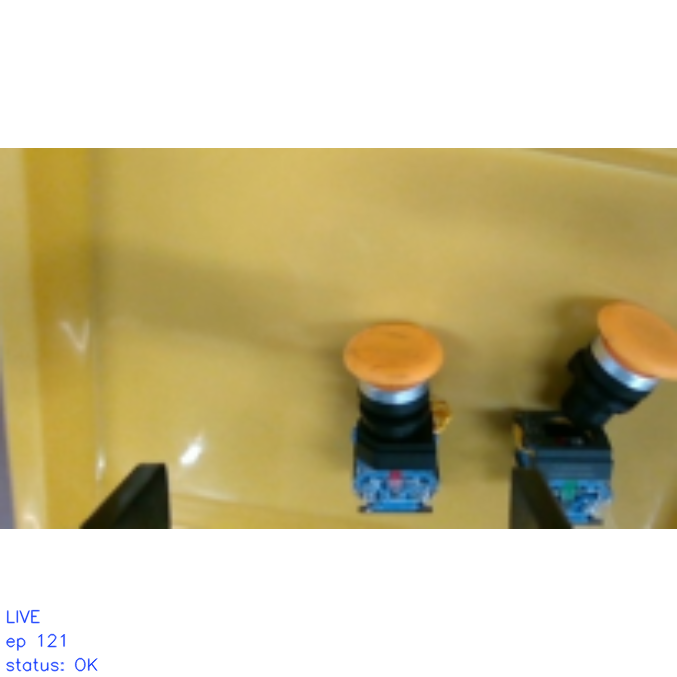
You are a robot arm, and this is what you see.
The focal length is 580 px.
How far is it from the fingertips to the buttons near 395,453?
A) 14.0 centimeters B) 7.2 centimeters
B

